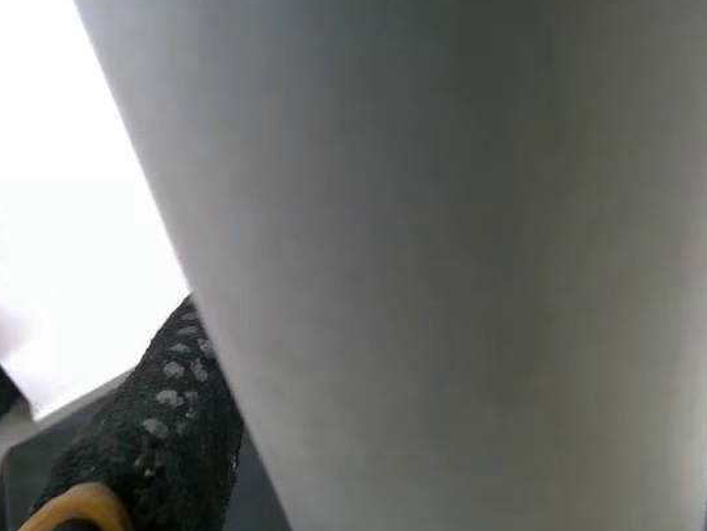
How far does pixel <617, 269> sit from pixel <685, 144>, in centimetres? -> About 1.2 centimetres.
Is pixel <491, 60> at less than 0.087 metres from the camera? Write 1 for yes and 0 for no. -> 1
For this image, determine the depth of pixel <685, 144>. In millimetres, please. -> Approximately 46 millimetres.
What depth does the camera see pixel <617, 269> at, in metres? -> 0.050 metres or so.
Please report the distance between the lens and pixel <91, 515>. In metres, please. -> It's roughly 0.053 metres from the lens.
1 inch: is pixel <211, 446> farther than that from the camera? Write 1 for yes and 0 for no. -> 1
